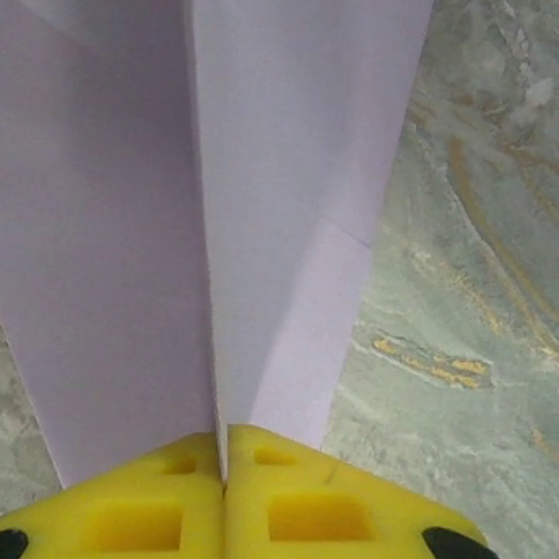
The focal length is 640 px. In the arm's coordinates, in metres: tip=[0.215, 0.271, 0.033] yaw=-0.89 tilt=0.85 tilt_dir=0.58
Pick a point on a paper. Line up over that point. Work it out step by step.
Paper: at (168, 106)
Spot straight below the gripper: (213, 467)
Gap right in the picture: about -0.009 m
Gap up in the picture: about 0.070 m
Picture right, in the arm's axes = (cos(yaw), sin(yaw)) = (cos(-0.89), sin(-0.89)) = (0.629, -0.777)
Picture up, in the arm's axes = (-sin(yaw), cos(yaw)) = (0.777, 0.629)
Move = gap right * picture right + gap up * picture up = -0.009 * (0.629, -0.777) + 0.070 * (0.777, 0.629) = (0.049, 0.051) m
Target = tip + move = (0.215, 0.271) + (0.049, 0.051) = (0.264, 0.322) m
Distance to move = sqrt(0.049^2 + 0.051^2) = 0.071 m
Already lined up (within 0.02 m)? 0.071 >= 0.02, so no
